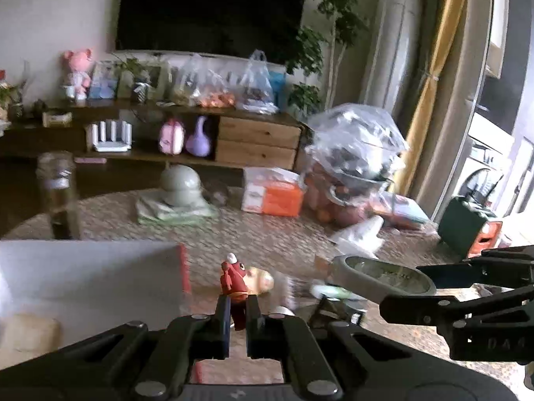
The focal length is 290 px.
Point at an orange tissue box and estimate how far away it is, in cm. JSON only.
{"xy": [271, 190], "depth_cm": 64.5}
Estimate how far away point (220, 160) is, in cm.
180.2
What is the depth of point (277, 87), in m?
1.82
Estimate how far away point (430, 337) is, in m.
0.41
